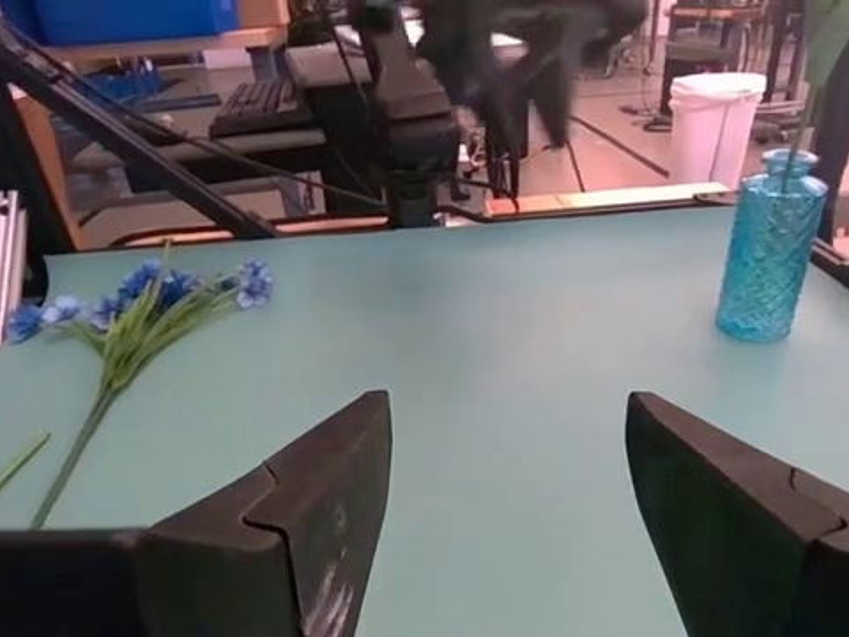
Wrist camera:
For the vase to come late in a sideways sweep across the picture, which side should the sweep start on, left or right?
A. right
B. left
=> B.
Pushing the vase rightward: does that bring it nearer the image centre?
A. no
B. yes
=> A.
